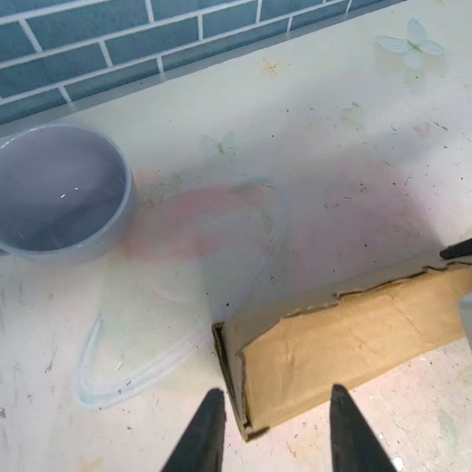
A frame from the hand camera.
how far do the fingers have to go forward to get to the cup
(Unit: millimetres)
238 millimeters
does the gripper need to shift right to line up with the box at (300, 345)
yep
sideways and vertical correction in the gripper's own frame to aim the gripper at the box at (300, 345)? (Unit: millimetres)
14 millimeters right; 27 millimeters down
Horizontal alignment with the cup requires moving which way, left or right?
left
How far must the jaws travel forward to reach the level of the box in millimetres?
45 millimeters
